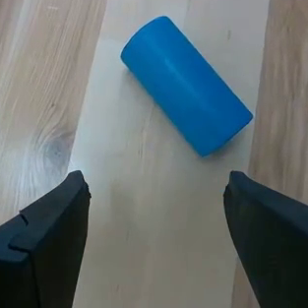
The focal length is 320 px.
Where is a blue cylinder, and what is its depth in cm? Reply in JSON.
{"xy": [187, 85], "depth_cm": 13.6}
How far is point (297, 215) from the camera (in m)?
0.072
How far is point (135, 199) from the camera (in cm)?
15.2
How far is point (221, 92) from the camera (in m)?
0.137
